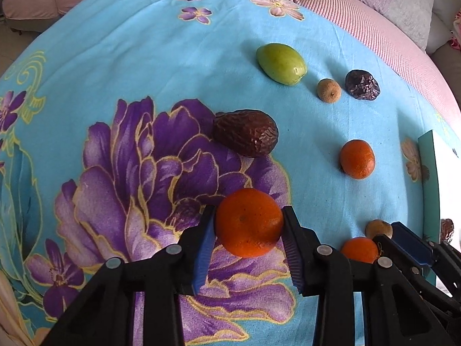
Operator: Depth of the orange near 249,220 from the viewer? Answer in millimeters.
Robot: about 103 mm
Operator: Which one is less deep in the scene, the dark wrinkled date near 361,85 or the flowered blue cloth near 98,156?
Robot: the flowered blue cloth
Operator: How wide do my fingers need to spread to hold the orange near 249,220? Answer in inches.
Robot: about 1.5 in
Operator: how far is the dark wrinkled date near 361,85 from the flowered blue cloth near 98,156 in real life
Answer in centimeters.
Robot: about 25.8 cm
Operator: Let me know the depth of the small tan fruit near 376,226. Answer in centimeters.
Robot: about 14.5 cm
